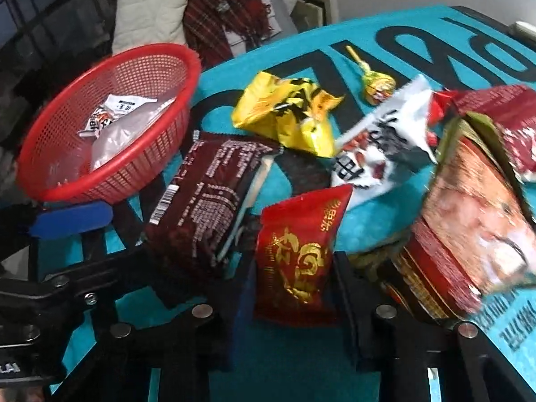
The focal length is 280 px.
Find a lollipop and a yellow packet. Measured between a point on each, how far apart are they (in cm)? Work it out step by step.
Lollipop: at (374, 88), depth ≈ 18.9 cm
Yellow packet: at (291, 113), depth ≈ 16.4 cm
Offset across the image ≈ 6.7 cm
Depth offset = 18.9 - 16.4 = 2.5 cm
Distance = √(offset across the image² + depth offset²) = √(6.7² + 2.5²) = 7.2 cm
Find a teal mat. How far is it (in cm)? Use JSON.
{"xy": [300, 396], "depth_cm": 9.9}
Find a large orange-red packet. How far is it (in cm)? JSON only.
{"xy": [480, 221], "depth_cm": 7.7}
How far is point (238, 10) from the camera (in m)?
0.632
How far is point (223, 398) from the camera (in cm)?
10.1
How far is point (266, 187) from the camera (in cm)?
17.2
